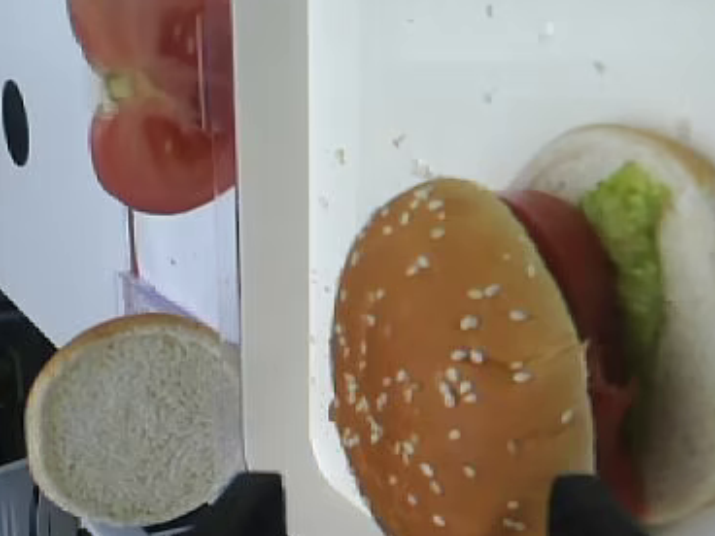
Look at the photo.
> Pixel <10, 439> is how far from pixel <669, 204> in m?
3.984 m.
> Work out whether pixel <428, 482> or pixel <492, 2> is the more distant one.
Pixel <492, 2>.
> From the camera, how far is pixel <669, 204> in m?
0.187 m.
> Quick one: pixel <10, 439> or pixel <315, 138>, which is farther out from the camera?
Pixel <10, 439>.
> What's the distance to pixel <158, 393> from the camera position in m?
0.377 m.
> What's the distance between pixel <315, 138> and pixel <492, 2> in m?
0.102 m.
